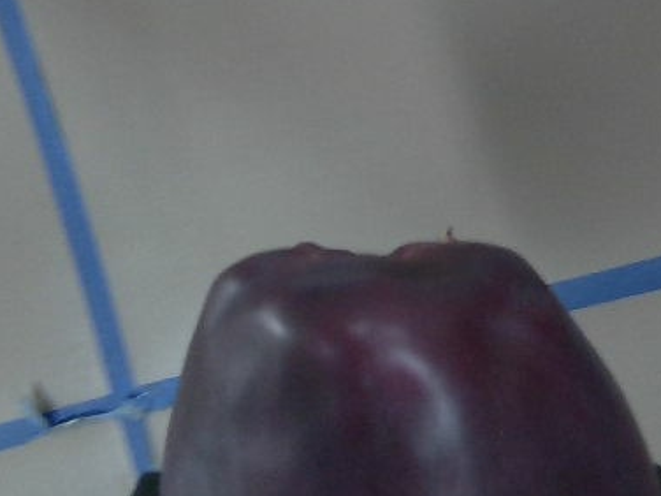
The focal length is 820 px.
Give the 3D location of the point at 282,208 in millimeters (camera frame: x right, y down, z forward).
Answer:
(-16, -13, 264)

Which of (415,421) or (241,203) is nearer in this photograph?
(415,421)

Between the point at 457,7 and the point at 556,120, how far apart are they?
0.147ft

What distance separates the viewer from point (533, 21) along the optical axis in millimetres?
238

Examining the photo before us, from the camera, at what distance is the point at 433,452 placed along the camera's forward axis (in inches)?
5.02

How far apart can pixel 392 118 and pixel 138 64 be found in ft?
0.280

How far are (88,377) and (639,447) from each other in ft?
0.637

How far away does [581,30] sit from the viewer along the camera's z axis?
0.775 feet

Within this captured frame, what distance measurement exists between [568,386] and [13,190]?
21.0cm

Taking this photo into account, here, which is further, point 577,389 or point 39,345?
point 39,345

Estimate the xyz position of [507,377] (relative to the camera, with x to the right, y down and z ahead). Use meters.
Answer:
(0.028, 0.021, 0.132)

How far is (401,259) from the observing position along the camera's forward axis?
14.6 centimetres

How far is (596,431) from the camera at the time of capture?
0.464ft

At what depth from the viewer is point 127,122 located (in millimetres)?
269

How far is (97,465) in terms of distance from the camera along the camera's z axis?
0.295m

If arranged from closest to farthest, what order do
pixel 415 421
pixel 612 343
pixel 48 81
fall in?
1. pixel 415 421
2. pixel 612 343
3. pixel 48 81

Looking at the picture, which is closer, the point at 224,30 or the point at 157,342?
the point at 224,30

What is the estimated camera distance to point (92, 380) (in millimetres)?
289

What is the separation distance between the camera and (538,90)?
24.2 centimetres

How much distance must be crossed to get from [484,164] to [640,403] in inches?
3.45

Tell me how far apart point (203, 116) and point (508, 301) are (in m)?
0.146

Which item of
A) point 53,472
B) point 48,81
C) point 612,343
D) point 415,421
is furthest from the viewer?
point 53,472

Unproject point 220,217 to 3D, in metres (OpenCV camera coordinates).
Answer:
(-0.036, -0.010, 0.269)
